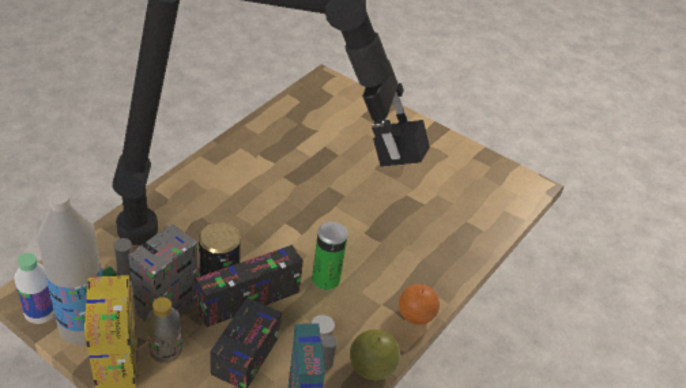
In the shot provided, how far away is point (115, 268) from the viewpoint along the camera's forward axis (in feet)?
4.804

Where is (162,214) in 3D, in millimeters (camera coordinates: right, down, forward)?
(-359, 40, 1579)

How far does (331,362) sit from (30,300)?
518 millimetres

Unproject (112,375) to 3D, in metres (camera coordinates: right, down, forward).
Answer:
(-0.364, 0.286, 1.237)

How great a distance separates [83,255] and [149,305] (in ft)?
0.606

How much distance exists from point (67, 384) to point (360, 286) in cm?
96.0

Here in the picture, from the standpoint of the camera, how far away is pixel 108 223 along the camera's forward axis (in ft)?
5.065

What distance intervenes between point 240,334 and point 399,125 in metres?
0.442

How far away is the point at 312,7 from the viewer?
1195 millimetres

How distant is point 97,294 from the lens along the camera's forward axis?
1203mm

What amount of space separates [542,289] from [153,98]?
1521 mm

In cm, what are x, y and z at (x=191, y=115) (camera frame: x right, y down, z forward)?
(-54.4, -28.3, 286.3)

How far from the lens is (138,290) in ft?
4.384

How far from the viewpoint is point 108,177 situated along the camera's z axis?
2.586m

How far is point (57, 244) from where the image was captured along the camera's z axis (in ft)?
3.839

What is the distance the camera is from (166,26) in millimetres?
1204

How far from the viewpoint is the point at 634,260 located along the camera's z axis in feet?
8.447
